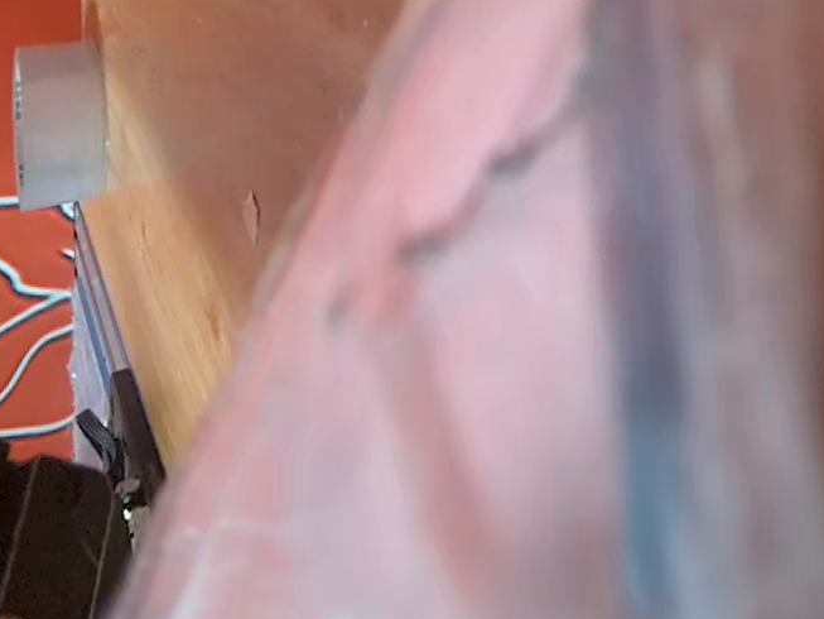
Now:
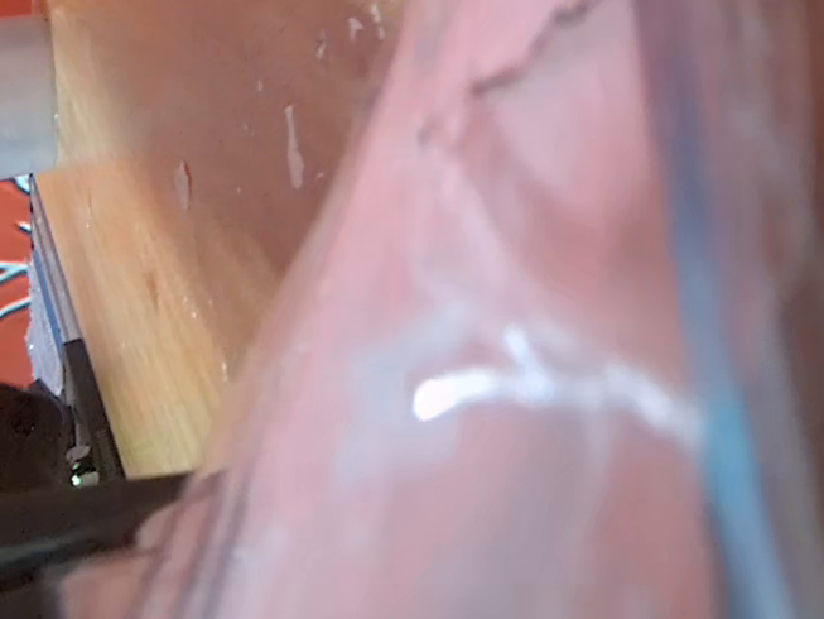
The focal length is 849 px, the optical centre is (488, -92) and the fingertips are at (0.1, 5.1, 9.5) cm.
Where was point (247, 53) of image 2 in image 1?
[326, 84]
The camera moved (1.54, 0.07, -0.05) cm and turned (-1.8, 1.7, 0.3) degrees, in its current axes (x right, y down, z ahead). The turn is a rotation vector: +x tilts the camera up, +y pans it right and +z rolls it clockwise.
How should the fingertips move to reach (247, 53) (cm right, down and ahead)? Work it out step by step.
In image 1: (326, 84)
Lens distortion: small
Without the rotation = (326, 84) rotated by (1.8, -1.7, -0.3) degrees = (302, 58)
Disparity in x = 302 − 247 = 55 px
Pixels from centre = 302 − 488 = -186 px
Depth = (focal length × move right − pixels from centre × move ahead) / disparity = (849 × 1.54 − (-186) × (-0.05)) / 55 = (1307.46 − 9.3) / 55 = 1298.16 / 55 = 23.6 cm
Right of the camera ≈ -6.7 cm
Down from the camera ≈ 3.8 cm
Offset = (right, down, depth) − fingertips = (-6.7, 3.8, 23.6) − (0.1, 5.1, 9.5) = (-6.8, -1.3, 14.1) cm
If I closed now, would that point be between the fingertips? no
